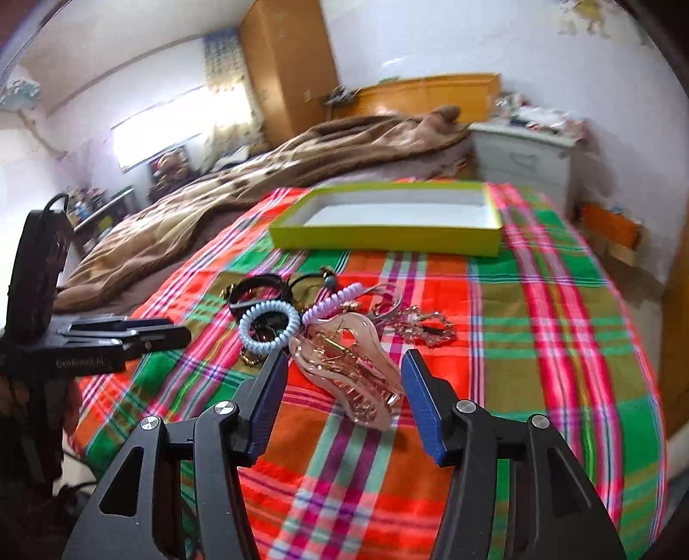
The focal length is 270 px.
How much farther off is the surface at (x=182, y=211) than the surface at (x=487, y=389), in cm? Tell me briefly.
Roughly 65.8 cm farther from the camera.
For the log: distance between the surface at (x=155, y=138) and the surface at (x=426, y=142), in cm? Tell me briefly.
They're about 255.3 cm apart.
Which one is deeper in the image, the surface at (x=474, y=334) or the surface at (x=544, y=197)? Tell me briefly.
That would be the surface at (x=544, y=197).
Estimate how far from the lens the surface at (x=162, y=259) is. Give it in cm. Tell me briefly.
It's roughly 54.6 cm from the lens.
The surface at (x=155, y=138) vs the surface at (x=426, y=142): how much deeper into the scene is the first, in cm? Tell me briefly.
About 100.7 cm.
